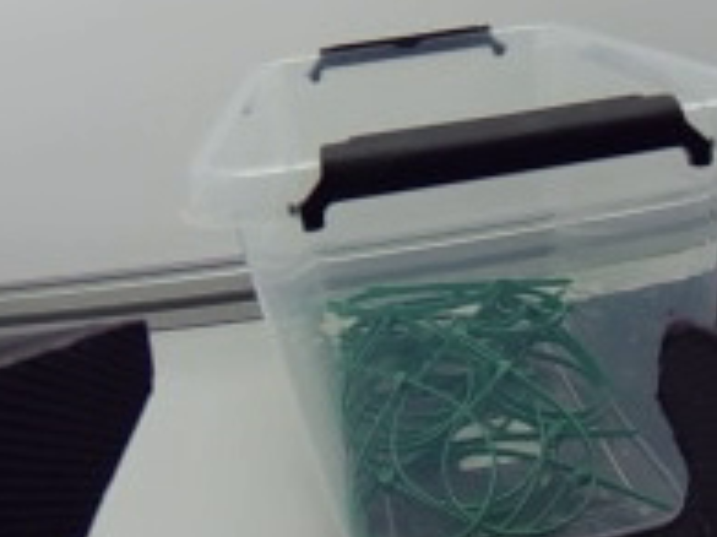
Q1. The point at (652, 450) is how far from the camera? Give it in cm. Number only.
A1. 29.5

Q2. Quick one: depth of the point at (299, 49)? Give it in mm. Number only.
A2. 592

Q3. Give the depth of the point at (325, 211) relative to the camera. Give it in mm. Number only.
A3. 227

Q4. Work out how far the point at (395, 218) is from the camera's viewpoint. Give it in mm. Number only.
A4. 235

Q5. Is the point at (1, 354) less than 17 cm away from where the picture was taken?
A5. Yes.

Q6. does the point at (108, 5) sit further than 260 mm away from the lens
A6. Yes.

